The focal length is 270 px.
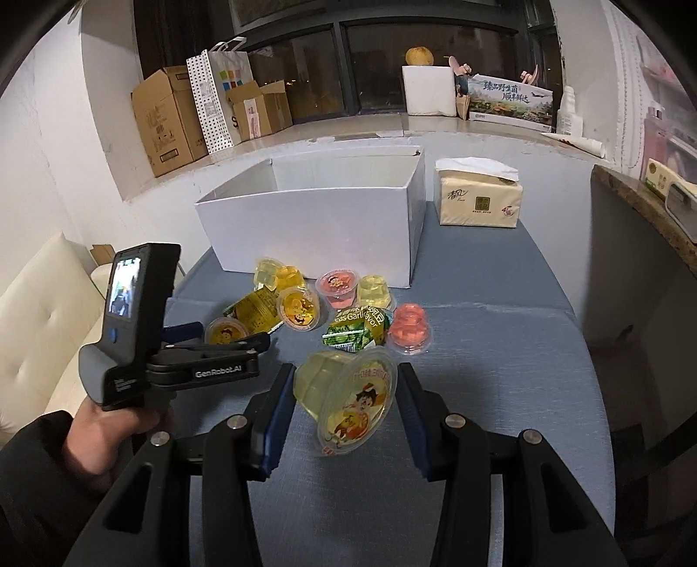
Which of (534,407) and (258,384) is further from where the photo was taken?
(258,384)

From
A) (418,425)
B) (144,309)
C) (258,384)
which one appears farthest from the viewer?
(258,384)

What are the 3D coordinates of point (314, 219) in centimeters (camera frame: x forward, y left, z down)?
(27.1, 3.0, -8.6)

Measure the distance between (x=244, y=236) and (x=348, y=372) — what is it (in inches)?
11.14

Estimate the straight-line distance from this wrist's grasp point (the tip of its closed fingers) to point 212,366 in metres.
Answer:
0.101

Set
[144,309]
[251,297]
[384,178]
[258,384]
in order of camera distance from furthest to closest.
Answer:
[384,178]
[251,297]
[258,384]
[144,309]

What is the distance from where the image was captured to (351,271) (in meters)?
0.291

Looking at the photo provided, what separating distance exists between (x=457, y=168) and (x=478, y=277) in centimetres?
16.1

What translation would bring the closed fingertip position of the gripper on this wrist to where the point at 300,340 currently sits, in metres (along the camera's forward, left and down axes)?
(0.138, 0.044, 0.003)

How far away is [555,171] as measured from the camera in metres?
0.398

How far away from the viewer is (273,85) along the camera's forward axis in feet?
2.560

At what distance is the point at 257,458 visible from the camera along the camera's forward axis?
0.065m

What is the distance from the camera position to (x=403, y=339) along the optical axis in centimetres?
23.6

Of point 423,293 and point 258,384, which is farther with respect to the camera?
point 423,293

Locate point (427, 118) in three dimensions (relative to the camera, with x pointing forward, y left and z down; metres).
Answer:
(0.616, -0.243, -0.528)

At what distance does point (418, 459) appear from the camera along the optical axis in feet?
0.233

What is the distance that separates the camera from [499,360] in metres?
0.212

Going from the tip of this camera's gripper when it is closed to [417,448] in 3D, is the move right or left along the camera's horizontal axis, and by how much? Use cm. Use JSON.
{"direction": "right", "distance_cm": 2.3}

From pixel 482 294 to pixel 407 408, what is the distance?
22.9 cm

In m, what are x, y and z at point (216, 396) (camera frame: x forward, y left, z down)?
(0.229, 0.123, 0.092)

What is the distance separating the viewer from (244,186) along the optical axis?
40.1cm

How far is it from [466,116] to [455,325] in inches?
27.77

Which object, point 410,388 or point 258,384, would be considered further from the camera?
point 258,384

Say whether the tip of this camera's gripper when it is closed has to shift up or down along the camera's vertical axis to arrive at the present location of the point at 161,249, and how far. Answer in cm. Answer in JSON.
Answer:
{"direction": "up", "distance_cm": 7.2}

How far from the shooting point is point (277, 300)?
274 mm

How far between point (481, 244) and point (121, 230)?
3.728ft

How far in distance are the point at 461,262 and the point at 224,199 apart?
309 millimetres
